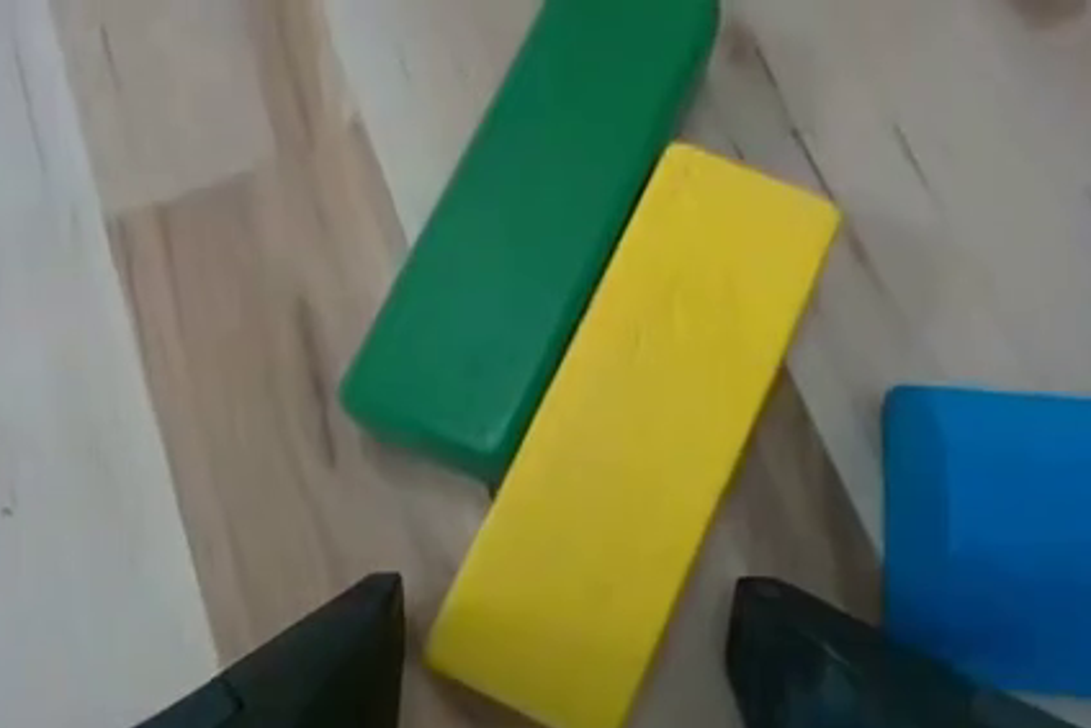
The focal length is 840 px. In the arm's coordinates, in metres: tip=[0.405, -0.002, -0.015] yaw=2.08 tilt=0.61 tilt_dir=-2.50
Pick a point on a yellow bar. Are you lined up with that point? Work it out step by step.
Yellow bar: pixel (636, 490)
Where the gripper would land, going straight down: (581, 615)
Error right in the image ≈ 0.007 m
Error up in the image ≈ 0.012 m
Image right, in the arm's axes = (cos(yaw), sin(yaw)) = (cos(2.08), sin(2.08)) = (-0.487, 0.873)
Image up, in the arm's axes = (-sin(yaw), cos(yaw)) = (-0.873, -0.487)
Move = error right · image right + error up · image up = 0.007 · (-0.487, 0.873) + 0.012 · (-0.873, -0.487) = (-0.014, 0.000) m
Goal = tip + move = (0.405, -0.002) + (-0.014, 0.000) = (0.391, -0.002) m
Length of the move = √((-0.014)² + 0.000²) = 0.014 m
Lined up (within 0.02 m)? 0.014 < 0.02, so yes
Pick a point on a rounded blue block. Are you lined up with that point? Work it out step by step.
Rounded blue block: pixel (1058, 533)
Where the gripper would land, going straight down: (581, 615)
Error right in the image ≈ 0.050 m
Error up in the image ≈ 0.006 m
Image right, in the arm's axes = (cos(yaw), sin(yaw)) = (cos(2.08), sin(2.08)) = (-0.487, 0.873)
Image up, in the arm's axes = (-sin(yaw), cos(yaw)) = (-0.873, -0.487)
Move = error right · image right + error up · image up = 0.050 · (-0.487, 0.873) + 0.006 · (-0.873, -0.487) = (-0.030, 0.041) m
Goal = tip + move = (0.405, -0.002) + (-0.030, 0.041) = (0.375, 0.039) m
Length of the move = √((-0.030)² + 0.041²) = 0.051 m
Lined up (within 0.02 m)? 0.051 ≥ 0.02, so no
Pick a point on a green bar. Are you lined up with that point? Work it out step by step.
Green bar: pixel (531, 232)
Where the gripper would land, going straight down: (581, 615)
Error right in the image ≈ -0.005 m
Error up in the image ≈ 0.045 m
Image right, in the arm's axes = (cos(yaw), sin(yaw)) = (cos(2.08), sin(2.08)) = (-0.487, 0.873)
Image up, in the arm's axes = (-sin(yaw), cos(yaw)) = (-0.873, -0.487)
Move = error right · image right + error up · image up = -0.005 · (-0.487, 0.873) + 0.045 · (-0.873, -0.487) = (-0.037, -0.026) m
Goal = tip + move = (0.405, -0.002) + (-0.037, -0.026) = (0.368, -0.028) m
Length of the move = √((-0.037)² + (-0.026)²) = 0.045 m
Lined up (within 0.02 m)? 0.045 ≥ 0.02, so no
